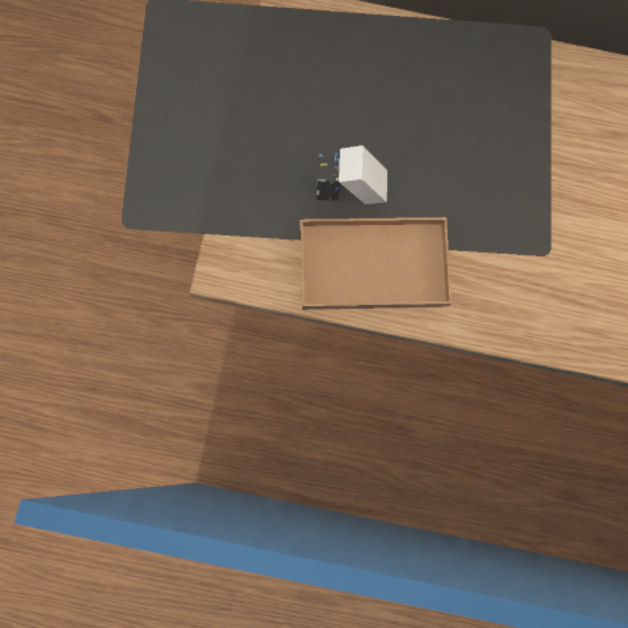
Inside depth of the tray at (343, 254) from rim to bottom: 23 mm
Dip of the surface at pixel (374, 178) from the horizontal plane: 63°
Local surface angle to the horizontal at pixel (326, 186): 88°
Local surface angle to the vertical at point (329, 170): 90°
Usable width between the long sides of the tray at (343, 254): 127 mm
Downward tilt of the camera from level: 78°
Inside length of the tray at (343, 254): 216 mm
